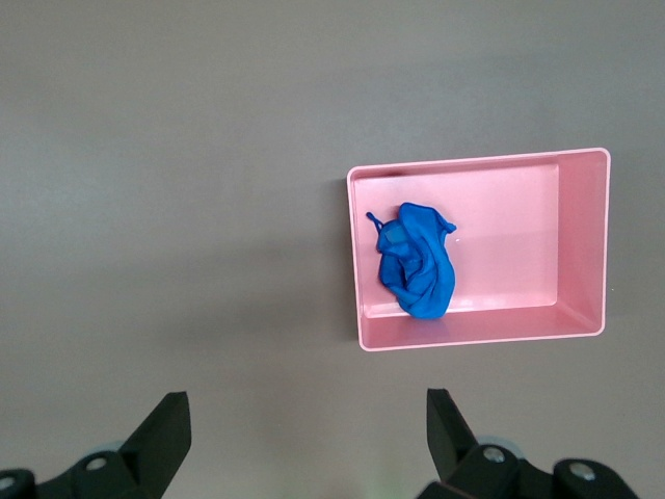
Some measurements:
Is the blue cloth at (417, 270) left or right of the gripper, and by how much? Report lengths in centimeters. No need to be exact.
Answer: Right by 13 cm
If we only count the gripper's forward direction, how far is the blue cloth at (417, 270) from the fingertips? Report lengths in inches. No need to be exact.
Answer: 16 in
